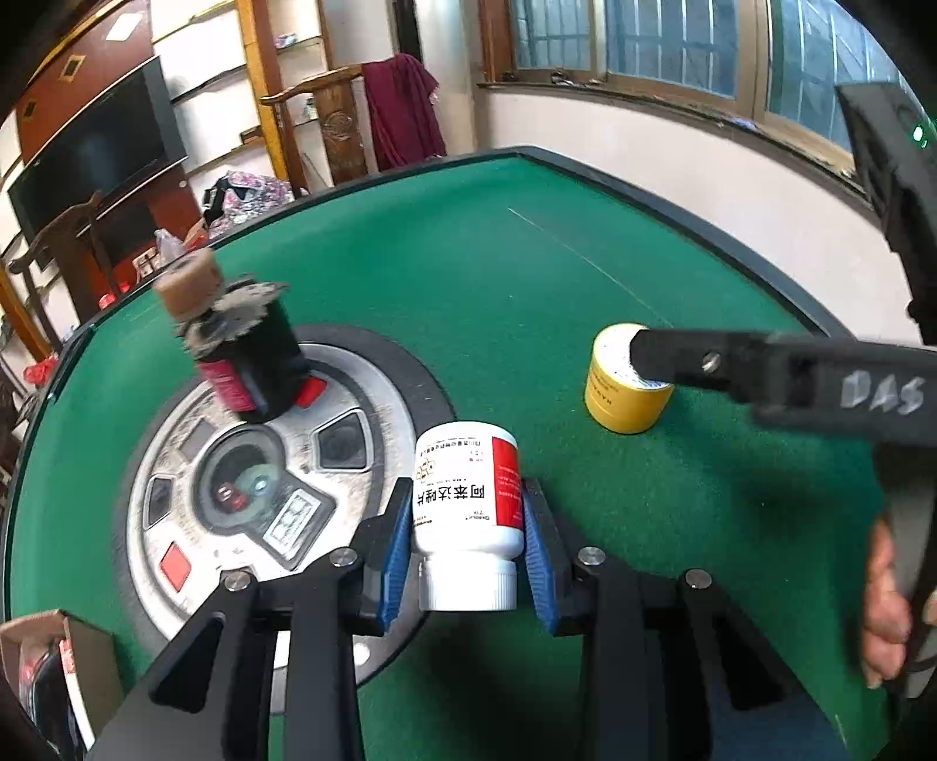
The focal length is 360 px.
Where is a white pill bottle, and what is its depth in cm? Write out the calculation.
Pixel: (467, 498)
Edge pixels: (413, 517), (524, 515)
Span in pixels = √((524 − 413)² + (517 − 515)²) = 111 px
Physical span ≈ 3.2 cm
Distance = focal length × physical span ÷ span in pixels = 360 × 3.2 ÷ 111 = 10.4 cm
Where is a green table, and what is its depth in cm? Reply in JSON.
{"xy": [527, 281], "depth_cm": 23.5}
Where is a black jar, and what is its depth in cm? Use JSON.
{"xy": [252, 357], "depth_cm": 14.8}
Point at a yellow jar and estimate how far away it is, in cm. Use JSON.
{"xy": [627, 387], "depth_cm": 13.2}
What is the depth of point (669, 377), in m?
0.11
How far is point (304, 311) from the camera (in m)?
0.24
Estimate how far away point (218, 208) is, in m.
1.23
